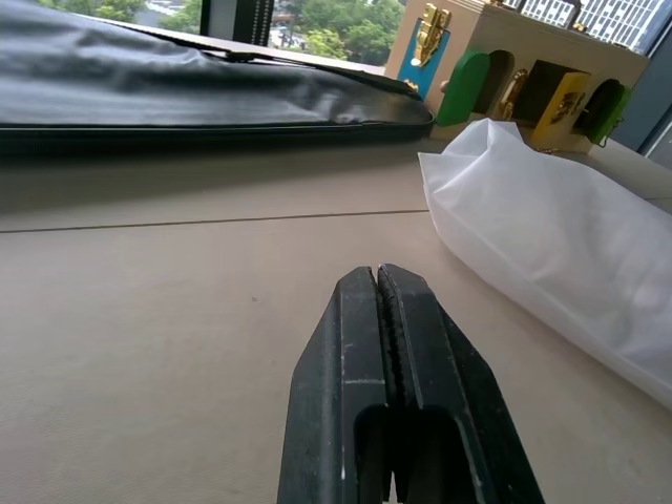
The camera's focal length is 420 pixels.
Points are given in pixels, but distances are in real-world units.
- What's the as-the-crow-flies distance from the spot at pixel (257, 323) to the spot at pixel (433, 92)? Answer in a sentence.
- The real-world distance between the spot at pixel (257, 323) and the spot at pixel (433, 92) is approximately 12.4 inches.
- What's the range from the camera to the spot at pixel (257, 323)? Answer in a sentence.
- The picture puts the spot at pixel (257, 323) at a depth of 6.2 inches.
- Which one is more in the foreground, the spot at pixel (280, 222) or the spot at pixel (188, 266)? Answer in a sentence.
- Of the spot at pixel (280, 222) and the spot at pixel (188, 266), the one in front from the camera's view is the spot at pixel (188, 266).
